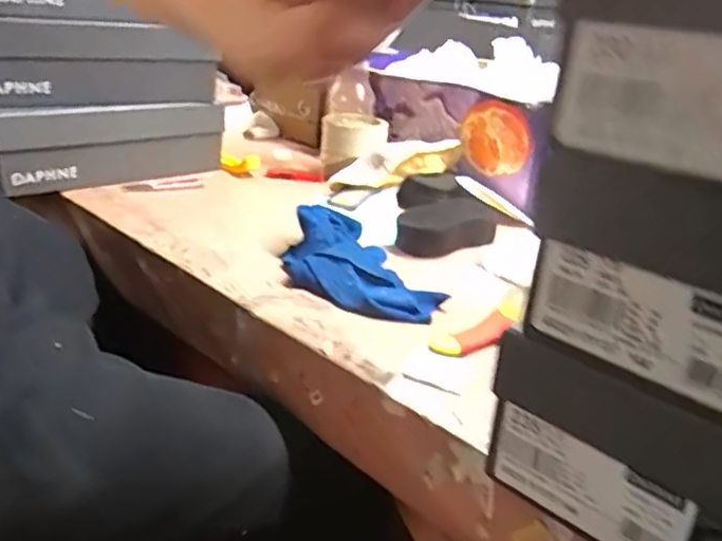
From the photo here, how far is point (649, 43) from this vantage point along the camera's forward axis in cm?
25.8

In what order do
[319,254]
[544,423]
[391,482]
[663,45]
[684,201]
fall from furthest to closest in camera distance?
[319,254]
[391,482]
[544,423]
[684,201]
[663,45]

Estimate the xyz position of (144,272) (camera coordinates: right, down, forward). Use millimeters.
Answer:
(-215, 2, 674)

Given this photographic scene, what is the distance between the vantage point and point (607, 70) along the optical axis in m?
0.270

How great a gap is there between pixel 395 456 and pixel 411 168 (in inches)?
18.29

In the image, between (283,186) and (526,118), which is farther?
(283,186)

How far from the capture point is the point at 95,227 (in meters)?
0.732

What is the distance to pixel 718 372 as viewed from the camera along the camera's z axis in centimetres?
27.9

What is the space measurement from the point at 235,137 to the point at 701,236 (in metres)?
0.950

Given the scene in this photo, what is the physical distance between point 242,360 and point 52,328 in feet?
0.490

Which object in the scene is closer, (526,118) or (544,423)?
(544,423)

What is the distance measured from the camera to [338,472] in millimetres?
665

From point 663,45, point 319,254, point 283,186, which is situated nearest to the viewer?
point 663,45

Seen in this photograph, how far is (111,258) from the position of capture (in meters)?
0.723

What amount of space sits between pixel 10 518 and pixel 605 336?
32.4 centimetres

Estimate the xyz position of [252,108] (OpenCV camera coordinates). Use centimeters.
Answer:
(-18.6, -27.7, 116.2)

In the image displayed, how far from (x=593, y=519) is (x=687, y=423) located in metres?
0.079

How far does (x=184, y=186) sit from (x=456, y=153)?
34.9cm

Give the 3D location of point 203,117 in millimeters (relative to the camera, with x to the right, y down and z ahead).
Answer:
(-206, -199, 888)

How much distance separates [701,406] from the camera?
11.29 inches

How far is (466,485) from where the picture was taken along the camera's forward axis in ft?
1.375

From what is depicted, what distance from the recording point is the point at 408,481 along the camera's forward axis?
1.484ft

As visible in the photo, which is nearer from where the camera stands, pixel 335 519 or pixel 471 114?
pixel 335 519
